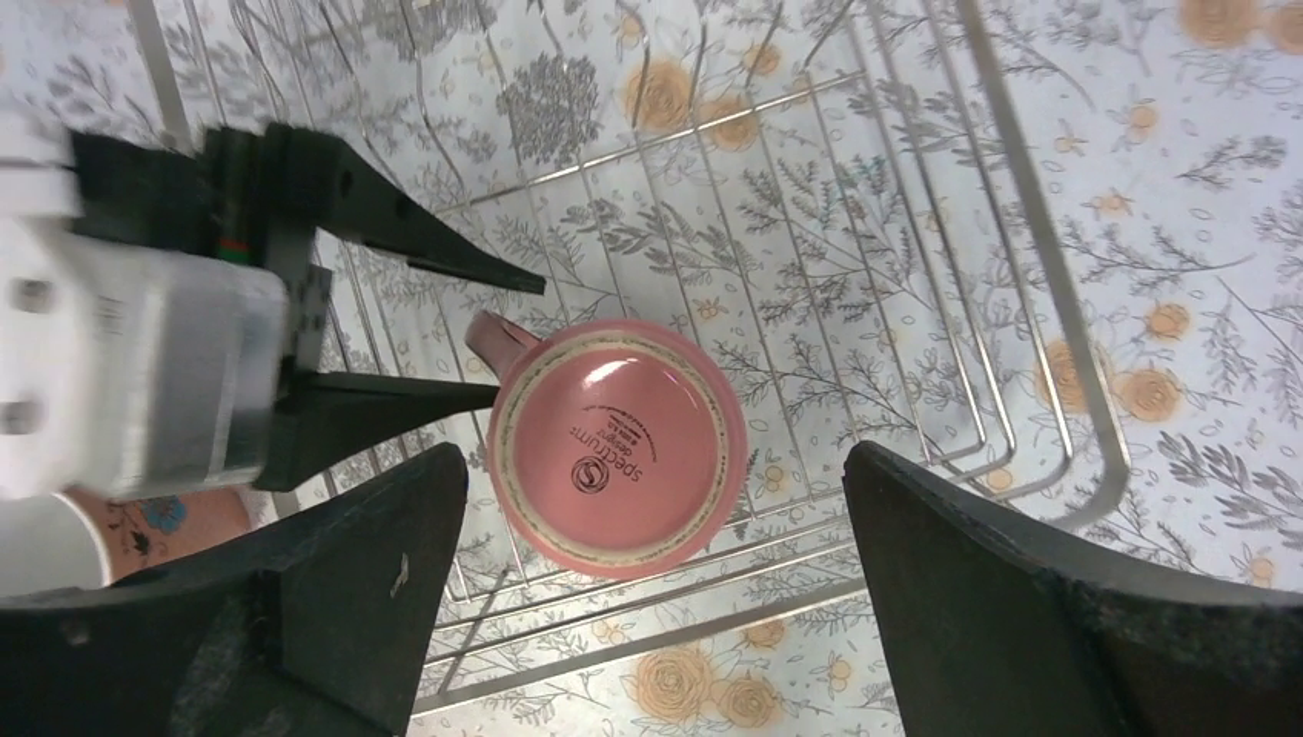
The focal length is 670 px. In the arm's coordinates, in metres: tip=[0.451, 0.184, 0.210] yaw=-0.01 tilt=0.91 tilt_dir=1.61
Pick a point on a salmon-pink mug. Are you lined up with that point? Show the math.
Salmon-pink mug: pixel (616, 429)
Where the gripper would land if lowered vertically: (668, 440)
Offset right in the image ~ -0.017 m
Offset up in the image ~ 0.004 m
Image right, in the arm's axes = (cos(yaw), sin(yaw)) = (cos(-0.01), sin(-0.01)) = (1.000, -0.010)
Image up, in the arm's axes = (-sin(yaw), cos(yaw)) = (0.010, 1.000)
Move = offset right * image right + offset up * image up = -0.017 * (1.000, -0.010) + 0.004 * (0.010, 1.000) = (-0.017, 0.004) m
Target = tip + move = (0.451, 0.184) + (-0.017, 0.004) = (0.434, 0.188) m
Distance to move = sqrt((-0.017)**2 + 0.004**2) = 0.017 m
Lined up (within 0.02 m)? 0.017 < 0.02, so yes
